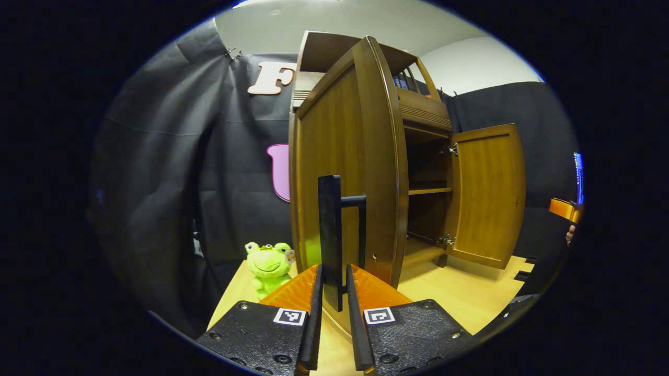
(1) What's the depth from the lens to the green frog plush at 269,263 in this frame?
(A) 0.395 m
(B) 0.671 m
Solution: A
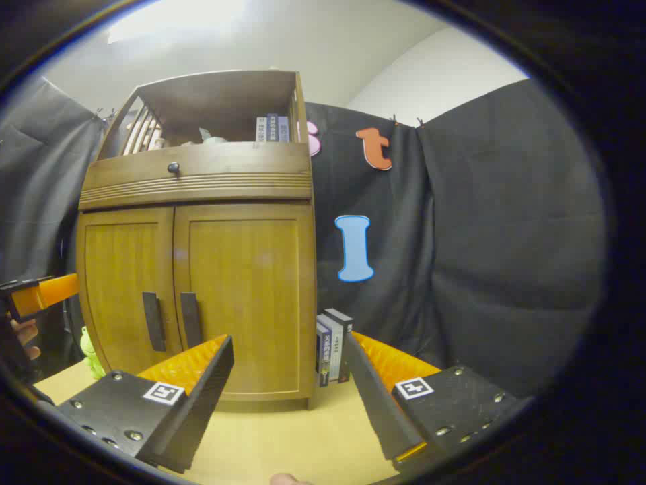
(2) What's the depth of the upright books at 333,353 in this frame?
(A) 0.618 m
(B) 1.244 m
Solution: A
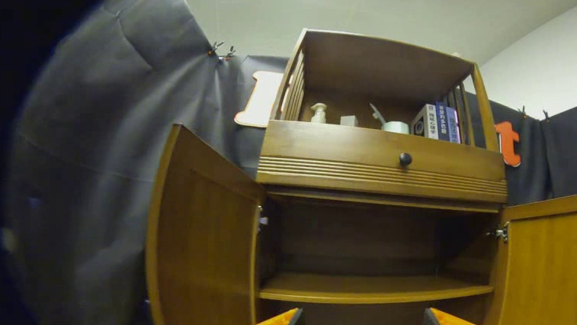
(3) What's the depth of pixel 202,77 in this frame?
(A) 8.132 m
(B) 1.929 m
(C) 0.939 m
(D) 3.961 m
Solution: C
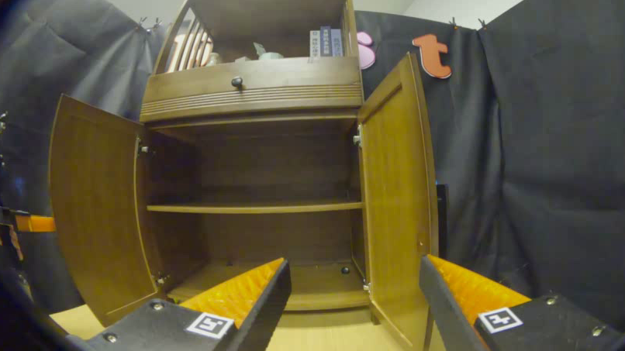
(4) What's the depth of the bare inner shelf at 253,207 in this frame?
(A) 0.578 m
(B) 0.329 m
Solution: A
